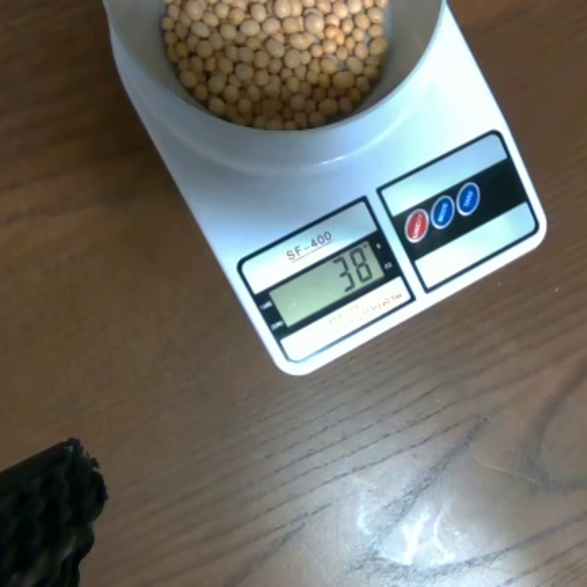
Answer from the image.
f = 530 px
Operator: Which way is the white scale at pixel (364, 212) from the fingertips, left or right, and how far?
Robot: Right: 0.004 m.
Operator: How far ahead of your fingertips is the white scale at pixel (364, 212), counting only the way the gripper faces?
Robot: Roughly 0.168 m.
